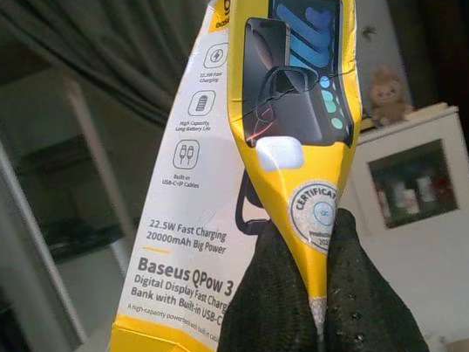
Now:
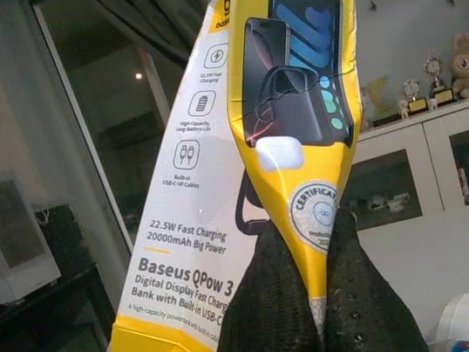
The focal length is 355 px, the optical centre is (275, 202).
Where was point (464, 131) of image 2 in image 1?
[381, 158]
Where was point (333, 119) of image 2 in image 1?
moved
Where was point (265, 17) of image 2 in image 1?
moved
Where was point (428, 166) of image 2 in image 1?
[350, 191]
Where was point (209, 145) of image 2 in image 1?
moved
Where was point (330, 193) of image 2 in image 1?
moved
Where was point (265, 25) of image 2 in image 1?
moved
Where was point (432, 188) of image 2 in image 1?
[356, 212]
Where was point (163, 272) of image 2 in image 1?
moved
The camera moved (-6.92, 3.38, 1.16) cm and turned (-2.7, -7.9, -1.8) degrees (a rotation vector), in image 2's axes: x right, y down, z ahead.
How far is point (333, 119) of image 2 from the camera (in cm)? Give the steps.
Match in image 1: it moved, so can't triangulate
Estimated depth ≈ 8.7 cm
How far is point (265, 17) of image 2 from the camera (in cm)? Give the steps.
Match in image 1: it moved, so can't triangulate
Estimated depth ≈ 9.8 cm
